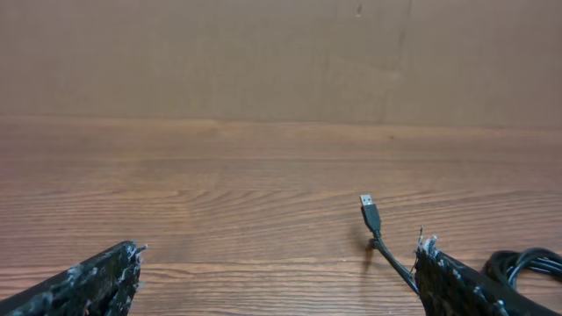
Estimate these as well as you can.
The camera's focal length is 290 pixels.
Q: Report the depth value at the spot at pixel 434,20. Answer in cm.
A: Approximately 55.8 centimeters
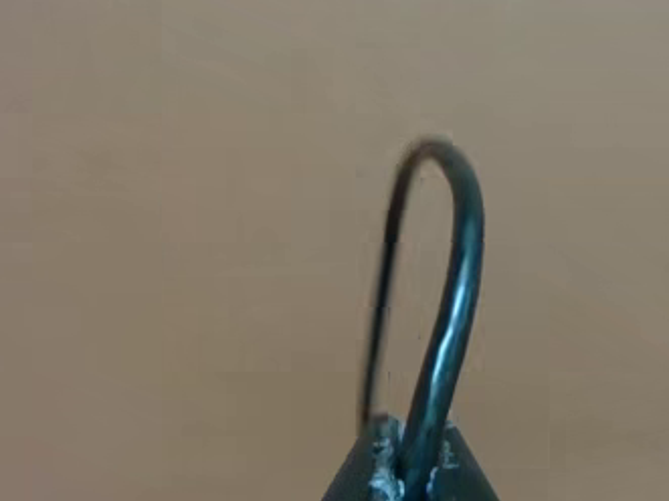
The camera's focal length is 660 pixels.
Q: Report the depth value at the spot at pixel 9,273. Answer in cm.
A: Approximately 54.8 centimeters
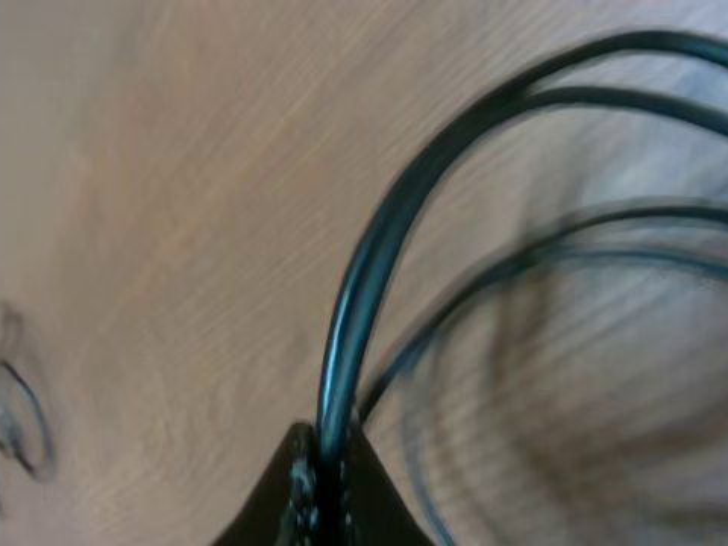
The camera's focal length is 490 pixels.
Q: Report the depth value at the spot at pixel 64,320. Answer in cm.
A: Approximately 43.2 centimeters
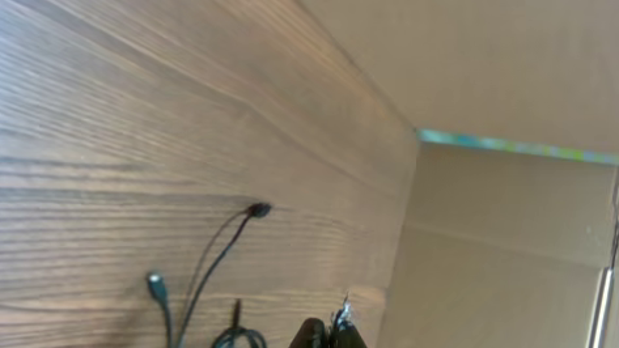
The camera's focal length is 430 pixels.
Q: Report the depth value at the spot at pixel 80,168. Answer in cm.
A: Approximately 34.3 centimeters
